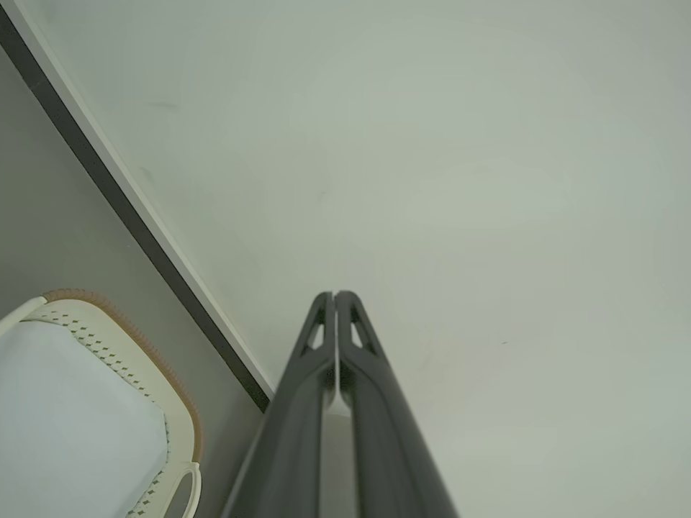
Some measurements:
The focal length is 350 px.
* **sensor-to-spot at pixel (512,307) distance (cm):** 66.2
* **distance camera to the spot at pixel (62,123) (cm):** 54.2
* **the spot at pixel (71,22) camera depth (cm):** 47.2
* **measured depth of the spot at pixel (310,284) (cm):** 67.0
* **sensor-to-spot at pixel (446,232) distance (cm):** 59.5
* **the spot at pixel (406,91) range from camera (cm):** 49.4
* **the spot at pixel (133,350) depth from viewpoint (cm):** 43.1
